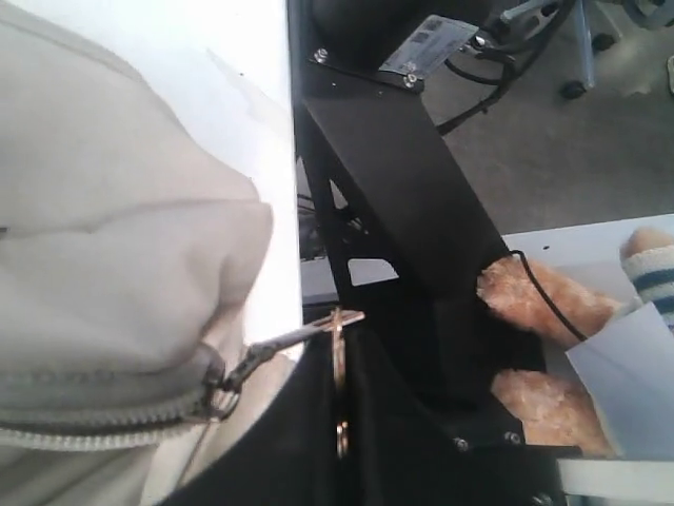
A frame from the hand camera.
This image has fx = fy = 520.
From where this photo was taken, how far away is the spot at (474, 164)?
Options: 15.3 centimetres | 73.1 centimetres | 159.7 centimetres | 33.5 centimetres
159.7 centimetres
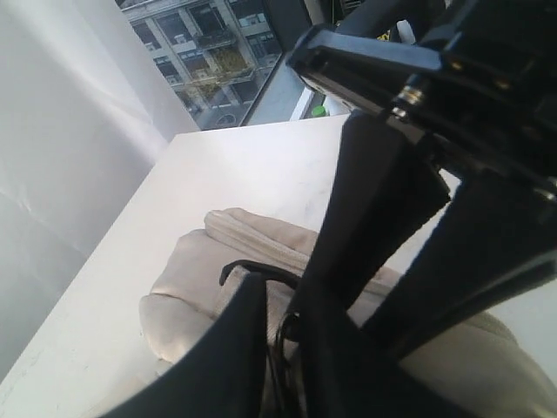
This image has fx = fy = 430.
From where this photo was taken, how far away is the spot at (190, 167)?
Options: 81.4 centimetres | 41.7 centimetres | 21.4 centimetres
81.4 centimetres
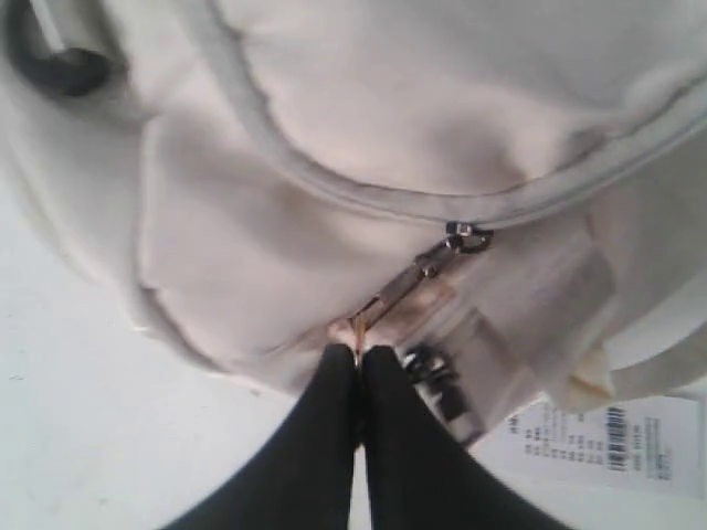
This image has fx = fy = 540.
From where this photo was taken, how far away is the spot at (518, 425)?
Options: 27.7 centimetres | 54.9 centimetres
27.7 centimetres
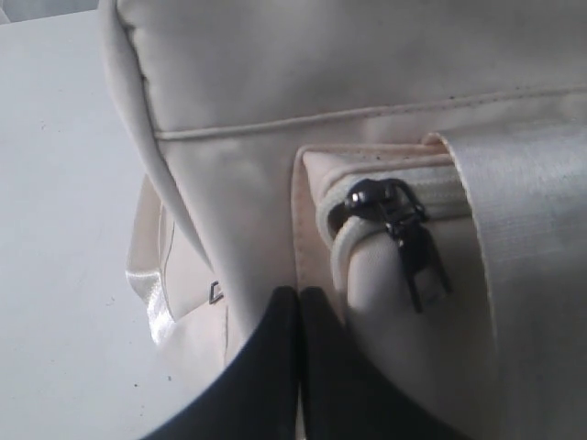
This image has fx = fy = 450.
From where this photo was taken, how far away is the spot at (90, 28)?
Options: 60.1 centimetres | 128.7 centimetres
60.1 centimetres
